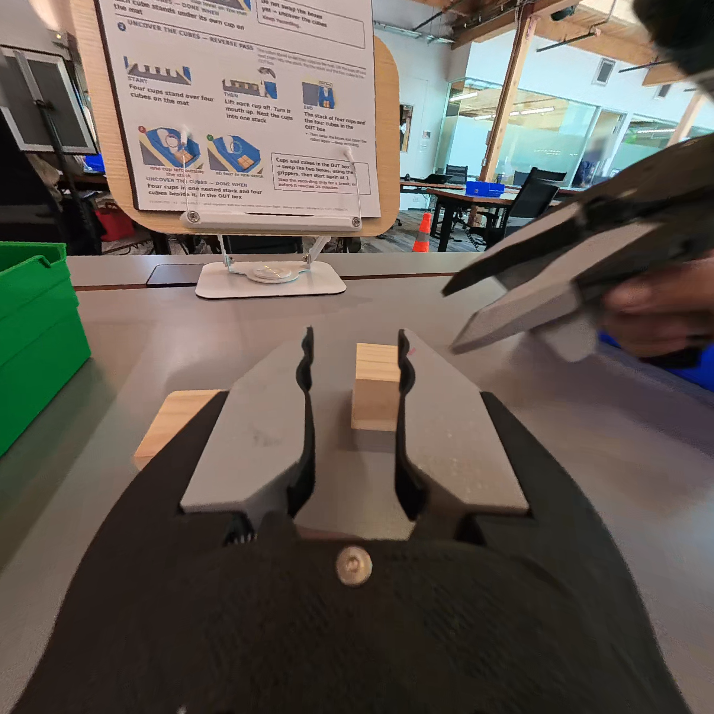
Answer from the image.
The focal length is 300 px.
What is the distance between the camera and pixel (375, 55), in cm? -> About 37.6 centimeters.
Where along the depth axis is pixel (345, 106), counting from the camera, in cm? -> The depth is 37.4 centimeters.
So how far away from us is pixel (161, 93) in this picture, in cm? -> Estimated at 30.9 centimeters.
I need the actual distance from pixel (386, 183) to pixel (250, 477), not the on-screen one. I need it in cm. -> Straight line: 44.1 centimeters.
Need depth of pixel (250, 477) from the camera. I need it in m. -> Approximately 0.068 meters.
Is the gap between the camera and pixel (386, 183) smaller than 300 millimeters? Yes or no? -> No
